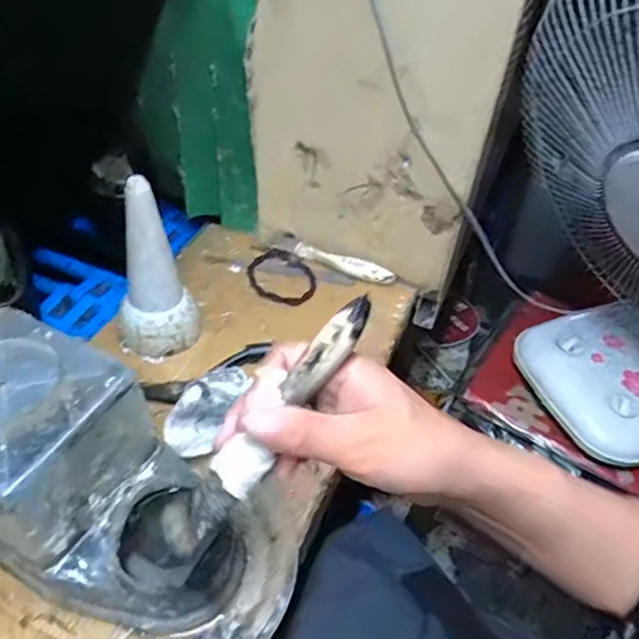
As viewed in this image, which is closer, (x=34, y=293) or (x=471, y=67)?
(x=471, y=67)

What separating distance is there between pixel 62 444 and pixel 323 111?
0.335 m

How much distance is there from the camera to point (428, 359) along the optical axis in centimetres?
97.9

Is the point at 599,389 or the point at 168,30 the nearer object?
the point at 168,30

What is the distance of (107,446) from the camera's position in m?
0.333

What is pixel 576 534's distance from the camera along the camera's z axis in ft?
0.961

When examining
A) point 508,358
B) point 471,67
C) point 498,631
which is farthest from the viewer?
point 508,358

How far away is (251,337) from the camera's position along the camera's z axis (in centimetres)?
51.9

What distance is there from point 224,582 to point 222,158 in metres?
0.379

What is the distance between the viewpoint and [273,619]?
1.139 ft

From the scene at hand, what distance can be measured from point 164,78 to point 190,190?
113mm

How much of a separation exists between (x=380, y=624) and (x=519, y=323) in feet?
1.624

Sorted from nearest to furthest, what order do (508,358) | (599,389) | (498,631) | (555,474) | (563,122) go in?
(555,474) → (498,631) → (563,122) → (599,389) → (508,358)

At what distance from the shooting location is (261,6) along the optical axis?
453 millimetres

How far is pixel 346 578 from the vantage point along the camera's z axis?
0.490 metres

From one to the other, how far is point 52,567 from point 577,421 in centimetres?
54.3

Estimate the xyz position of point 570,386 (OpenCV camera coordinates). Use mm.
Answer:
(287, 76, 670)

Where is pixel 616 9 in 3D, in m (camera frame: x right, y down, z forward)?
(0.207, -0.216, 0.410)

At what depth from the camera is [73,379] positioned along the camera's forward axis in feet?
1.072

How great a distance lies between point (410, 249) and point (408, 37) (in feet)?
0.617

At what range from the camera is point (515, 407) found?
693 mm

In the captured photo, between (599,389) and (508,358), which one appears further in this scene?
(508,358)

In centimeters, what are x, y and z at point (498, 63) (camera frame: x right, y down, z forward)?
(12.5, -17.9, 41.0)
